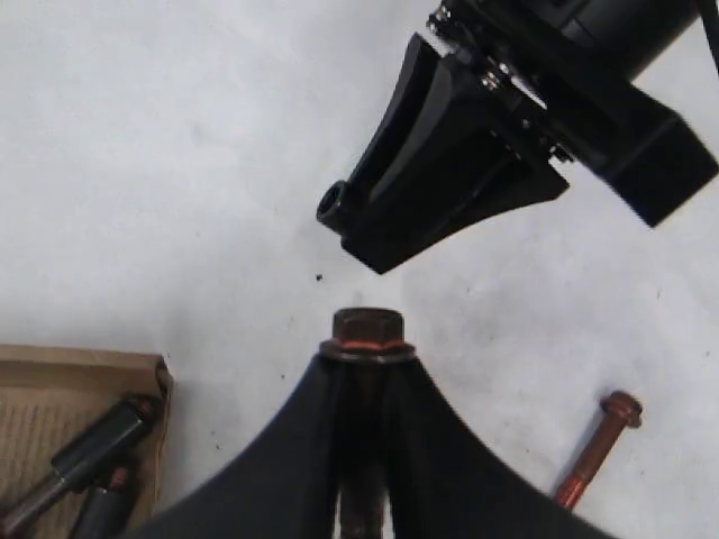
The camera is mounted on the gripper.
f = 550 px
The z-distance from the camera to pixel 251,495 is 6.7 cm.
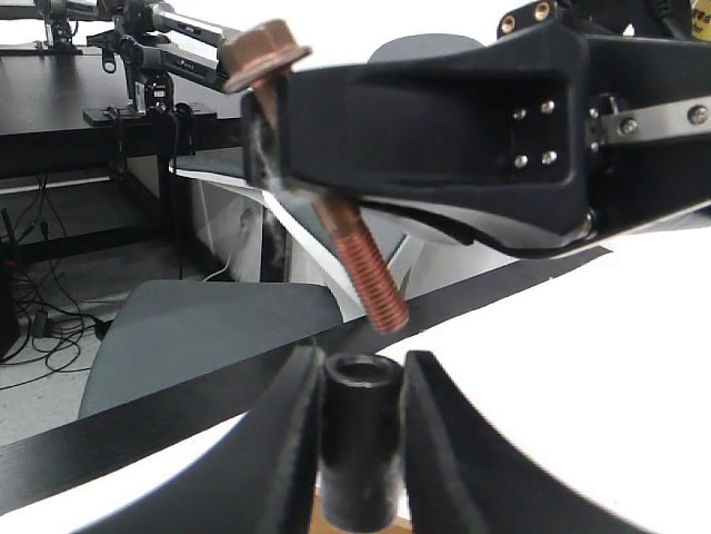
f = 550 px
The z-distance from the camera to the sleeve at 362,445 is 10.4 cm.
